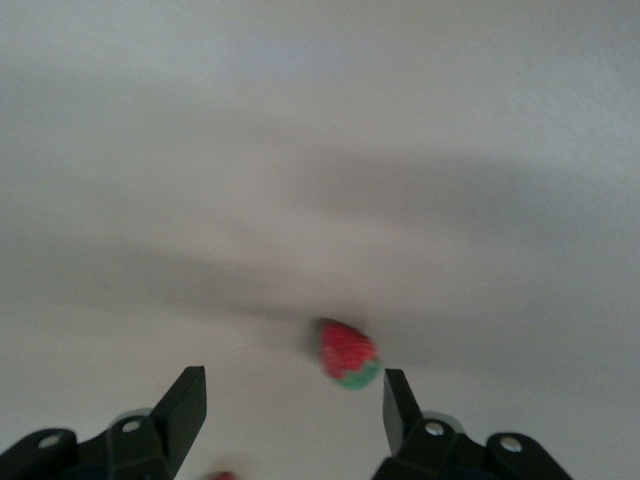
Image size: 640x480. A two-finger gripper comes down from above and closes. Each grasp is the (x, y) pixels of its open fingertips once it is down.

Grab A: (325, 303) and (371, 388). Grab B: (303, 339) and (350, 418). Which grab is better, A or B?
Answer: A

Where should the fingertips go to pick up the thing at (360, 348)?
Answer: [[306, 353], [394, 344]]

